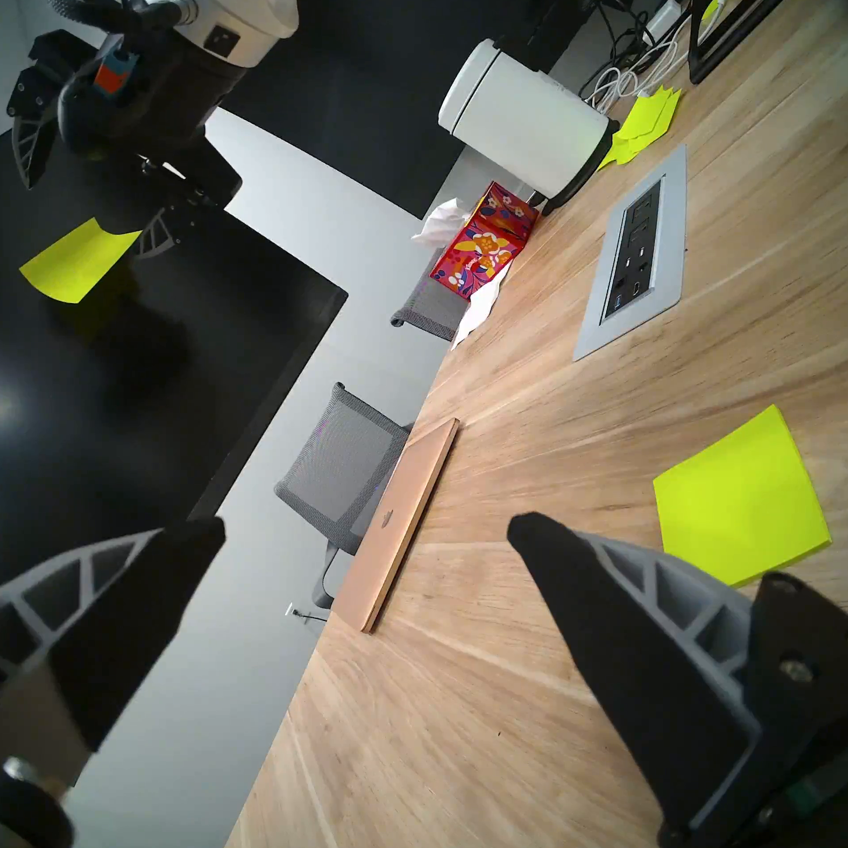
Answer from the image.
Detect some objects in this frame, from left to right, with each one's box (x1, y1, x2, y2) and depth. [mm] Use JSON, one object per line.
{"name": "yellow sticky note", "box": [20, 217, 141, 304], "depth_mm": 297}
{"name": "gray mesh chair", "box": [275, 383, 410, 609], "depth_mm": 1395}
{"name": "rose gold laptop", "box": [332, 418, 459, 632], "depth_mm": 581}
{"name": "gray mesh chair", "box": [390, 248, 468, 341], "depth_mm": 1073}
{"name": "red floral tissue box", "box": [430, 182, 538, 299], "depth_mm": 821}
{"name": "white cylindrical container", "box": [438, 39, 608, 197], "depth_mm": 639}
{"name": "gray table power outlet", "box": [573, 145, 687, 361], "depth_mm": 363}
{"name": "yellow sticky note", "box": [614, 87, 669, 140], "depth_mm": 508}
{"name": "yellow sticky note", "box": [654, 405, 831, 586], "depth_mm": 168}

